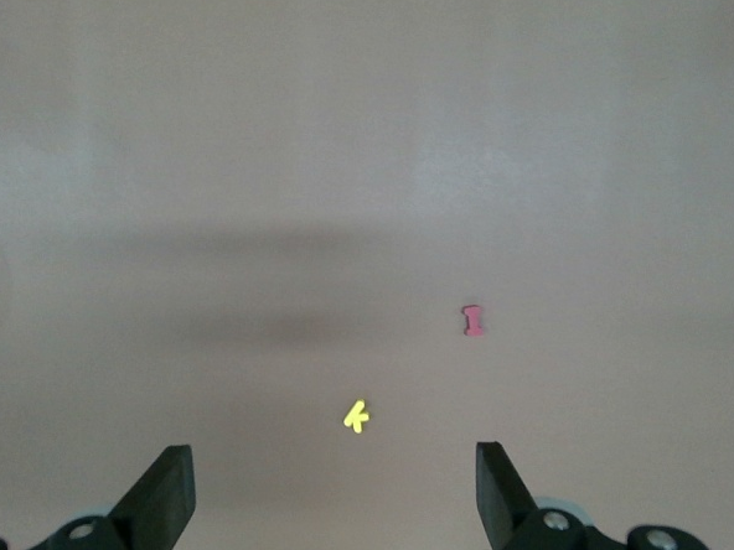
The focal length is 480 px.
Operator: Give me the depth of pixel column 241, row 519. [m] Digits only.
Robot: 0.556
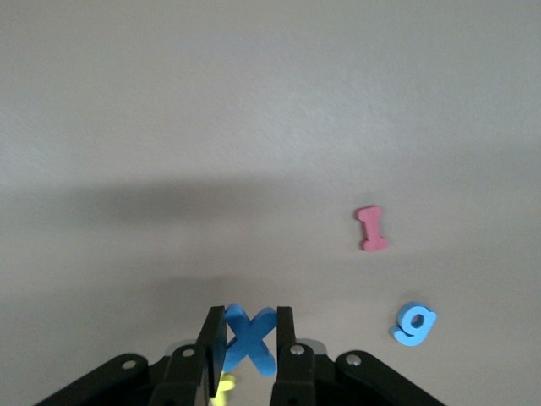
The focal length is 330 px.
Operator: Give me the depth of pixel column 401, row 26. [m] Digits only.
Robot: 0.220
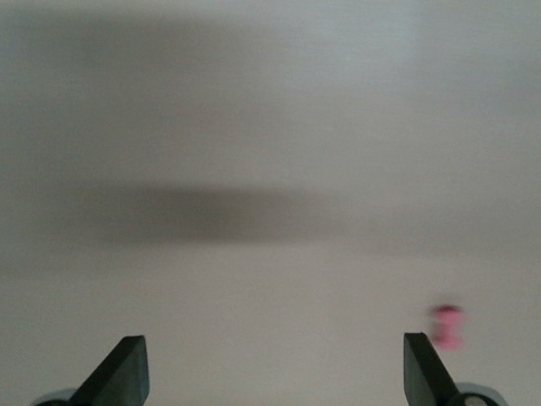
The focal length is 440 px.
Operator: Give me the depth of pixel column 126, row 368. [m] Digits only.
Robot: 0.137
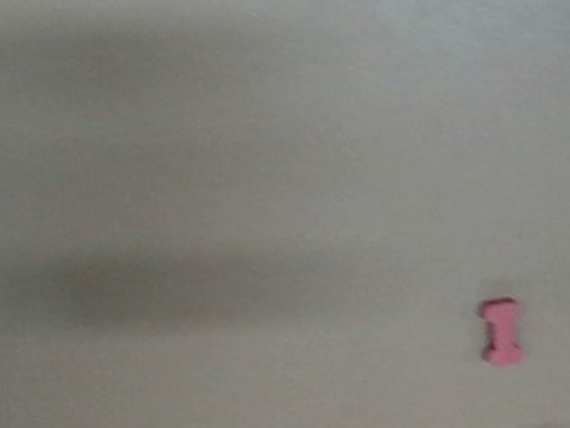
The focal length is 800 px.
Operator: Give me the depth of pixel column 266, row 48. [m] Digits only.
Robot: 0.349
